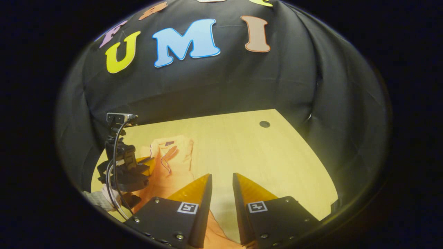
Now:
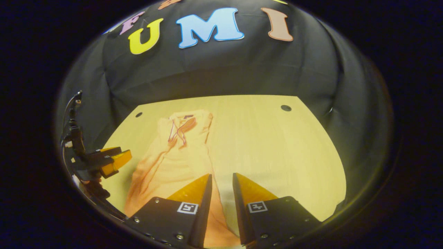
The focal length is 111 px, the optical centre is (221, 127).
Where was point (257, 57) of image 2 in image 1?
[233, 74]
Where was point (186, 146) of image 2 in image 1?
[171, 175]
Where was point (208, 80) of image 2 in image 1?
[185, 101]
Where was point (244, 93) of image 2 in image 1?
[222, 112]
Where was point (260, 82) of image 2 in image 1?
[237, 99]
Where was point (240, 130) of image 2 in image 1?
[221, 154]
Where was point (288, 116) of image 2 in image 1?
[267, 132]
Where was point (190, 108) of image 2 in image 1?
[170, 133]
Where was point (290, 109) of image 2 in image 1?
[268, 125]
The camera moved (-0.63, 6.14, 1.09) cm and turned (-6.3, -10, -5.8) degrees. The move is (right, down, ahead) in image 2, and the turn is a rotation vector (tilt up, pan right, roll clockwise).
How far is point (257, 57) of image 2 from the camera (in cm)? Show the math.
Same point in image 1: (233, 74)
Lens distortion: too large to triangulate
Estimated depth ≈ 47.5 cm
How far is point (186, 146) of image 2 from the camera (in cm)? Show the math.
Same point in image 1: (171, 175)
Lens distortion: too large to triangulate
Estimated depth ≈ 35.6 cm
